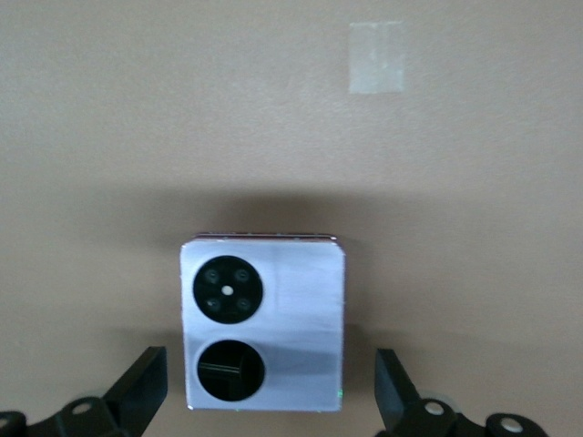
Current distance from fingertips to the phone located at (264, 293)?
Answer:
3.2 centimetres from the fingertips.
